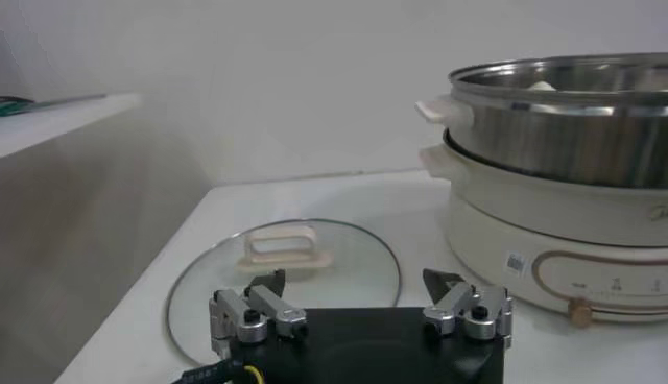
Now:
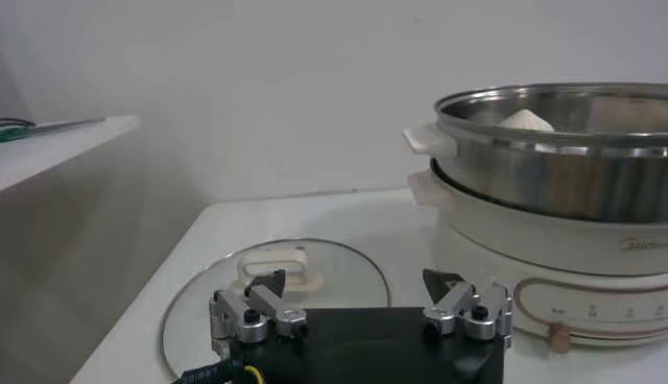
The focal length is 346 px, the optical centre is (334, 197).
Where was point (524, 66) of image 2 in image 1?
[537, 41]
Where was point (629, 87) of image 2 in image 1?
[654, 55]
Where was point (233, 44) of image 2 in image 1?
[236, 20]
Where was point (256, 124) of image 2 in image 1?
[260, 104]
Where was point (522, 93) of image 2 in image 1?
[539, 67]
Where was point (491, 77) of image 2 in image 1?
[502, 54]
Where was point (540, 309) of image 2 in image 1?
[559, 284]
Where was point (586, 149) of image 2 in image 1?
[611, 109]
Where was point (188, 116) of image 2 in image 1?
[191, 96]
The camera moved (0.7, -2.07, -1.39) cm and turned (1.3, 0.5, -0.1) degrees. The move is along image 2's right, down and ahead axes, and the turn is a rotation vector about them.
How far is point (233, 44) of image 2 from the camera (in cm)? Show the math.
Same point in image 1: (236, 20)
Lens distortion: small
With the camera's turn undone = (236, 20) rotated by (-1.3, -0.5, 0.1) degrees = (234, 29)
Parallax in y = 29 - 44 = -15 px
Pixels from centre = 29 - 197 = -168 px
Depth = (focal length × move down - pixels from centre × move ahead) / parallax = (346 × (-2.07) - (-168) × (-1.39)) / (-15) = (-716.22 - 233.52) / (-15) = -949.74 / (-15) = 63.3 cm
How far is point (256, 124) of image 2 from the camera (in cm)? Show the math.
Same point in image 1: (260, 104)
Lens distortion: small
With the camera's turn undone = (260, 104) rotated by (-1.3, -0.5, 0.1) degrees = (257, 112)
Parallax in y = 112 - 124 = -12 px
Pixels from centre = 112 - 197 = -85 px
Depth = (focal length × move down - pixels from centre × move ahead) / parallax = (346 × (-2.07) - (-85) × (-1.39)) / (-12) = (-716.22 - 118.15) / (-12) = -834.37 / (-12) = 69.5 cm
